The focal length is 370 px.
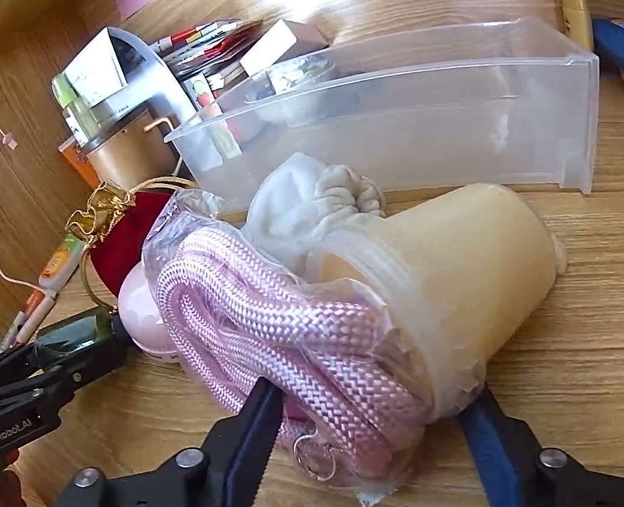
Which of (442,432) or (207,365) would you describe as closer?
(442,432)

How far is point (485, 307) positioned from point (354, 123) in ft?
0.417

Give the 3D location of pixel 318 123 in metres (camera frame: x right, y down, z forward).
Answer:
(0.002, -0.071, 0.192)

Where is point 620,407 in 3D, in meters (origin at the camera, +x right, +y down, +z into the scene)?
(0.101, 0.049, 0.082)

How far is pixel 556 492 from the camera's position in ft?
0.164

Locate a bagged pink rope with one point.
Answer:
(290, 341)

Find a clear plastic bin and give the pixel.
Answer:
(434, 107)

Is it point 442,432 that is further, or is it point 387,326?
point 442,432

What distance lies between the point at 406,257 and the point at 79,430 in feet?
0.757

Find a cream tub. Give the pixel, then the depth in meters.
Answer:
(470, 280), 0.095 meters

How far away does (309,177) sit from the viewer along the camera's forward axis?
6.12 inches

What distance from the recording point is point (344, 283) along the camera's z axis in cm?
9.4

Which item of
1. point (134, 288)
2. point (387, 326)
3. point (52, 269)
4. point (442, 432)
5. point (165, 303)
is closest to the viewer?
point (387, 326)

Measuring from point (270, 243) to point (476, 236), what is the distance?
0.080 meters

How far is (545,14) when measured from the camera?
276 millimetres

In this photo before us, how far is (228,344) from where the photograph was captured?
0.116 meters

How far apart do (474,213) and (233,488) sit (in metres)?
0.103

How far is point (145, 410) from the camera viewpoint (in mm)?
175

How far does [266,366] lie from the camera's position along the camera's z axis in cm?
10.3

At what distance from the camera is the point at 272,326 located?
0.097 meters
